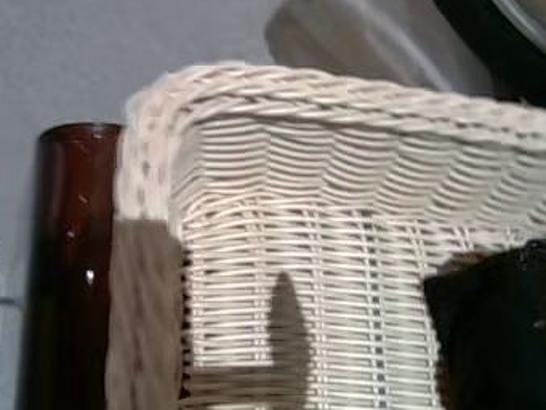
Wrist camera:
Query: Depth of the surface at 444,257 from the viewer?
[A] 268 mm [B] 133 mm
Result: [A] 268 mm
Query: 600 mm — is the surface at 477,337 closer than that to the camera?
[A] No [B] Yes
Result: [B] Yes
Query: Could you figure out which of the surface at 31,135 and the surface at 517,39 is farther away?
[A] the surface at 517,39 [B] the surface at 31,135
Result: [B] the surface at 31,135
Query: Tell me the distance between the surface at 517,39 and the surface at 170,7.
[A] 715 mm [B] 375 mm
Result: [B] 375 mm
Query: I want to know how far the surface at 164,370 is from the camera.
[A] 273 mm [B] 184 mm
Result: [B] 184 mm
